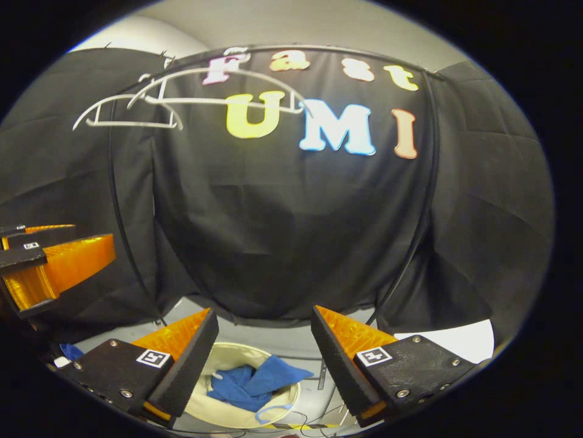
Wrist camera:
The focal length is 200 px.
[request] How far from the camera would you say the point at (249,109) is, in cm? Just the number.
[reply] 83.2
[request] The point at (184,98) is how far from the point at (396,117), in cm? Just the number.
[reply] 115.9
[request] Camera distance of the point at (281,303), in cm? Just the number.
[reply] 106.2
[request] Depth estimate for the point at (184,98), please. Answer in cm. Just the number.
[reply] 79.4
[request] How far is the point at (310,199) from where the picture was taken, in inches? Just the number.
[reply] 34.8
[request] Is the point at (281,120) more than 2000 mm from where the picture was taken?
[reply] no
